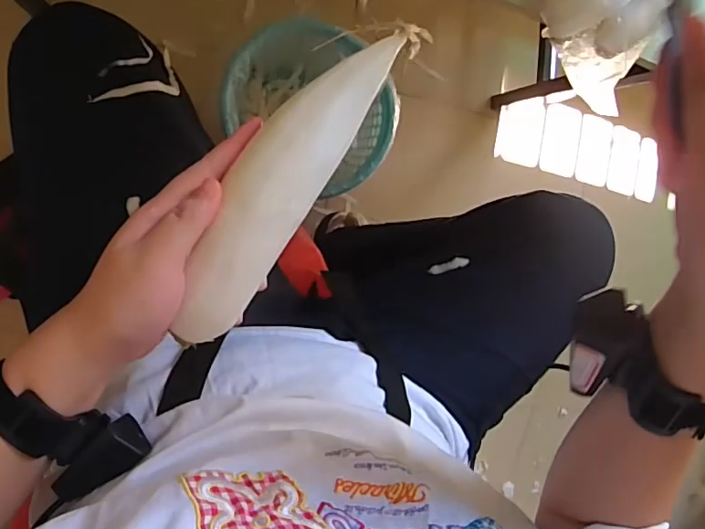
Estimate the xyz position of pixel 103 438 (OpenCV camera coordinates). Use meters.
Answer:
(-0.145, 0.108, 0.304)

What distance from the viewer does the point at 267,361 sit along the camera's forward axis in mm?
381

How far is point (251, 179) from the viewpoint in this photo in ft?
0.948

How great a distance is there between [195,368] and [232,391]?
0.107ft

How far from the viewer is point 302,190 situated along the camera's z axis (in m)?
0.300

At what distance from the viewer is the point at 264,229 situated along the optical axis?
29.6 cm

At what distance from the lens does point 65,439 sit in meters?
0.301

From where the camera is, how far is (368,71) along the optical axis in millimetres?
307

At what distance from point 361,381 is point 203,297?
14.6cm

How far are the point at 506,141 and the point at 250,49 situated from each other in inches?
25.31

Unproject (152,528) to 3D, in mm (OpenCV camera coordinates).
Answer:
(-78, 115, 210)

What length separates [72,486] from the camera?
30.6 centimetres

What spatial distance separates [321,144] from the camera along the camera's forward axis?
0.298 meters

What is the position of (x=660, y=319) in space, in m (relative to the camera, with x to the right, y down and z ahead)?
(0.166, 0.030, 0.263)

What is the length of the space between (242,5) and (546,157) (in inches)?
28.73

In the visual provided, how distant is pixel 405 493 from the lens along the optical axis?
289mm
